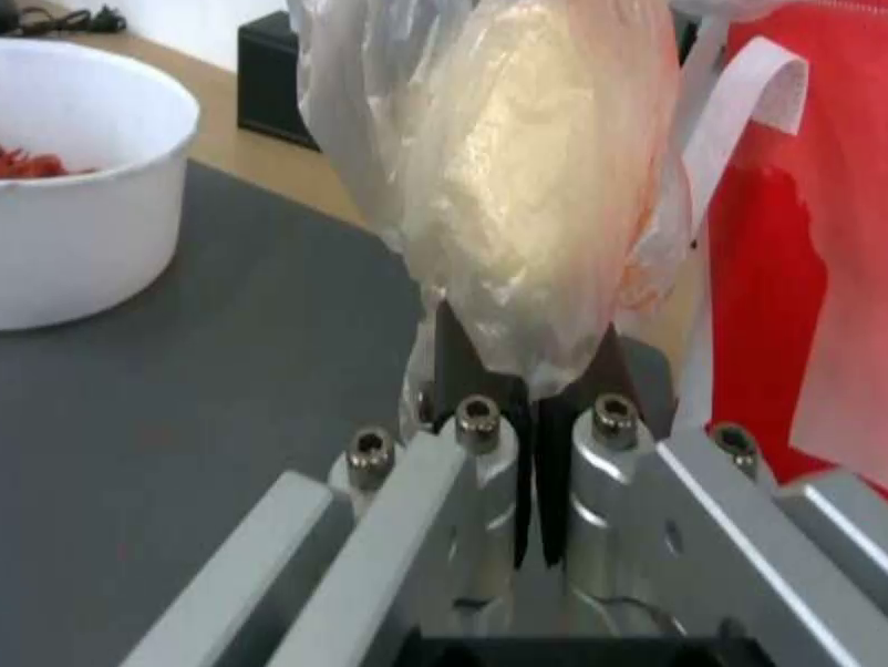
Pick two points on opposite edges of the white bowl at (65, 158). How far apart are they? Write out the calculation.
True size ≈ 21.6 cm
Opposite edges: (65, 43), (65, 320)
Size in pixels = 320 - 43 = 277 px
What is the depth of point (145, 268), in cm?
41.9
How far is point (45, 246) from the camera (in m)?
0.35
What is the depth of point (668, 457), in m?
0.08
